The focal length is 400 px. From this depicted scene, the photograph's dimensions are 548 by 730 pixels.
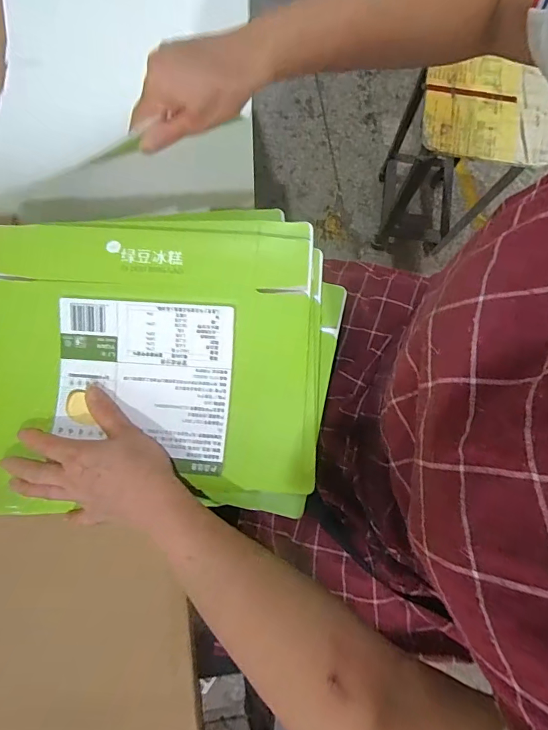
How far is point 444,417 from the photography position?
184 mm

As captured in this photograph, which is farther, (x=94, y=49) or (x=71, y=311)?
(x=94, y=49)

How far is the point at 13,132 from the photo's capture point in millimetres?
503

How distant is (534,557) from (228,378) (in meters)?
0.265

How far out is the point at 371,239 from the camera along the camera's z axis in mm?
1104

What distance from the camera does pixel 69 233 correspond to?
34.8 centimetres

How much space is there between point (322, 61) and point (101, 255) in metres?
0.244

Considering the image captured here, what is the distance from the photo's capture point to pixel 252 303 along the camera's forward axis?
1.155 ft

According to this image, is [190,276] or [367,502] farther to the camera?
[367,502]

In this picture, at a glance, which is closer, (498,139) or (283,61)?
(283,61)

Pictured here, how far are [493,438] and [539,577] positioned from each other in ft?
0.153

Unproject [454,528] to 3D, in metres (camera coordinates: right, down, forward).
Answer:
(0.076, 0.067, 0.172)

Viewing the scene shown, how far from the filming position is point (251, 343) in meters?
0.363

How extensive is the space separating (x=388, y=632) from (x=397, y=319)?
31.0 cm

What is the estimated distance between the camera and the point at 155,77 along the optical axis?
0.937ft

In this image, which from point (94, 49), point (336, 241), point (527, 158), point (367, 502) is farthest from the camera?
point (336, 241)

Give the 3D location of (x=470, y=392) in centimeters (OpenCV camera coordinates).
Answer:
(8.8, 1.1, 17.6)

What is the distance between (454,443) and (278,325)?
0.692ft

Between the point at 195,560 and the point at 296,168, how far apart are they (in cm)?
112.9

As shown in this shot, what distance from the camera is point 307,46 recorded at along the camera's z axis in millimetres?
269

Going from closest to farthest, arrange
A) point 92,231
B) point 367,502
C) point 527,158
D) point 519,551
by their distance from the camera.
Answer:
point 519,551 < point 92,231 < point 367,502 < point 527,158

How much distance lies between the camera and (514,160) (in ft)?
1.915

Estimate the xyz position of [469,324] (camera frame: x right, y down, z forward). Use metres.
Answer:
(0.091, -0.020, 0.180)
